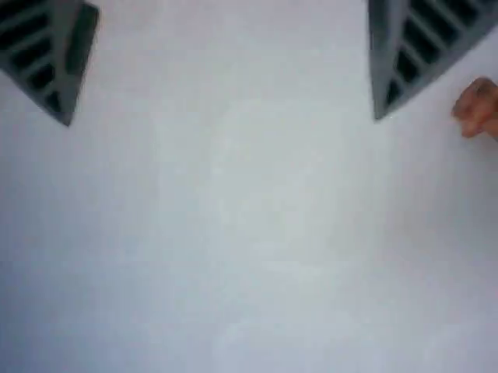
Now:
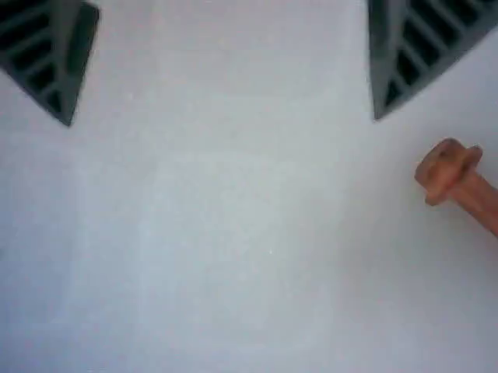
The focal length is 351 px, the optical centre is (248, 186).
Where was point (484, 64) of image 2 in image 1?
[434, 106]
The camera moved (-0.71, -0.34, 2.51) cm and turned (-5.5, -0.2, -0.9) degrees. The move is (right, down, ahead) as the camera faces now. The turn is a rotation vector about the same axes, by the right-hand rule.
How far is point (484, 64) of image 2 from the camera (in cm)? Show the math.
Match in image 1: (434, 106)
Lens distortion: small
Without the rotation = (434, 106) rotated by (5.5, 0.2, 0.9) degrees = (442, 73)
Disparity in x = 442 − 484 = -42 px
Pixels from centre = 442 − 248 = 194 px
Depth = (focal length × move right − pixels from centre × move ahead) ÷ disparity = (351 × (-0.71) − 194 × 2.51) ÷ (-42) = (-249.21 − 486.94) ÷ (-42) = -736.15 ÷ (-42) = 17.5 cm
